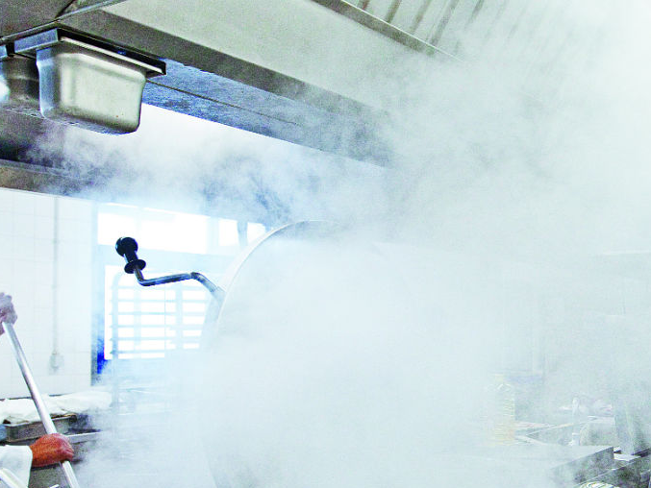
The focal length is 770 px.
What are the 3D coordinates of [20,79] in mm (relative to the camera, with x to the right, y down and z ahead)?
(-381, -207, 1126)

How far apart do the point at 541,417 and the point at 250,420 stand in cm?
176

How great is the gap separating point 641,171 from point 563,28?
447 mm

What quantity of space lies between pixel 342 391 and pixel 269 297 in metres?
0.27

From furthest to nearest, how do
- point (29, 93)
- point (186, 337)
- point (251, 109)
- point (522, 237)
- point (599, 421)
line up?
1. point (186, 337)
2. point (599, 421)
3. point (522, 237)
4. point (251, 109)
5. point (29, 93)

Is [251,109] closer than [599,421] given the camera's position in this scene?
Yes

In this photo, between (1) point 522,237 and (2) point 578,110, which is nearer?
(2) point 578,110

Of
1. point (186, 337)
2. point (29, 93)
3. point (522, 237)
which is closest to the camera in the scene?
point (29, 93)

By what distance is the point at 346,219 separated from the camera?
188cm

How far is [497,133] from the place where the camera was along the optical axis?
1.64 meters

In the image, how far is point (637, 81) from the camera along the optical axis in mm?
1442

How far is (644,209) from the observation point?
1.77m

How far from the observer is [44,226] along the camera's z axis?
6.21 m

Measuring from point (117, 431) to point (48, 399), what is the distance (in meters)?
1.23

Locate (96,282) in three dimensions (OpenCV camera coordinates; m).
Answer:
(-1.69, 0.33, 6.37)

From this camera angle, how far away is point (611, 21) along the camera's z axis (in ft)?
4.50

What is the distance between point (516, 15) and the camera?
1.40m

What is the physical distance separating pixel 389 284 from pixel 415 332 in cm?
14

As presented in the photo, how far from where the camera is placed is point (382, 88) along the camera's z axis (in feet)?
4.44

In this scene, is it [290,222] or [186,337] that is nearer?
[290,222]

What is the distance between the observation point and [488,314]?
197cm

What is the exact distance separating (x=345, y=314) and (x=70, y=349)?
491 centimetres

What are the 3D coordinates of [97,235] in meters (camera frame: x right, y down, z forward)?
(-1.69, -0.03, 6.45)
